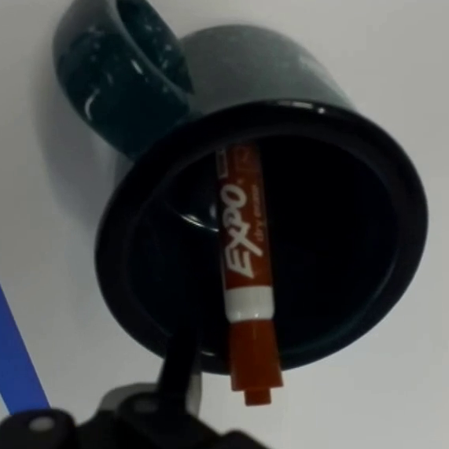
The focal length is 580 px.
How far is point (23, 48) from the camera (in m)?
0.221
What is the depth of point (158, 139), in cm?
15.2
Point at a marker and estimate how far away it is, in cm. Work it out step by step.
Position in the image: (247, 235)
Edges: (222, 277), (271, 272)
Size in pixels = √((271 − 222)² + (277 − 272)²) = 49 px
True size ≈ 1.6 cm
Distance from the camera = focal length × true size ÷ size in pixels = 580 × 1.6 ÷ 49 = 18.9 cm
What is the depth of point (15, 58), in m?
0.223
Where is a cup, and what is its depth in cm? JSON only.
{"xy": [256, 68], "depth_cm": 17.5}
